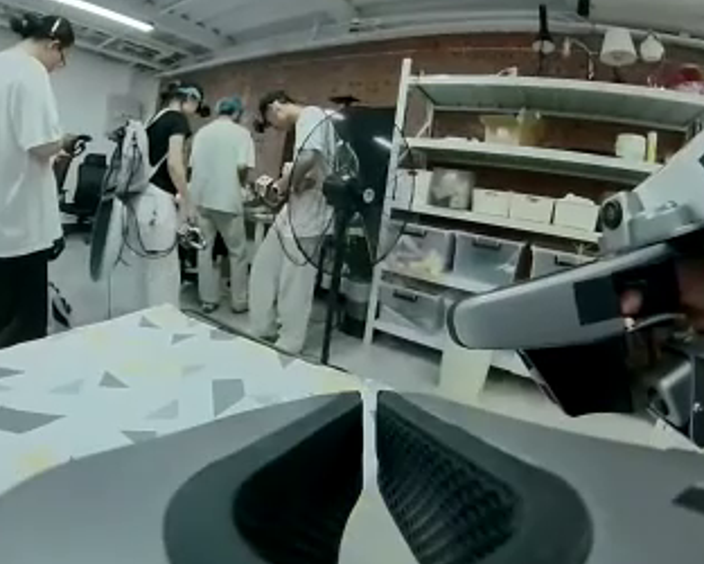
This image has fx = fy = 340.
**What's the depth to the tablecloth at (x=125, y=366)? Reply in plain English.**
It's 62 cm away.

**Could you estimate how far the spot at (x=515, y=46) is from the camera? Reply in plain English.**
Maybe 208 cm.

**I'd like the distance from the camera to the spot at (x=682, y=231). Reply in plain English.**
11 cm.

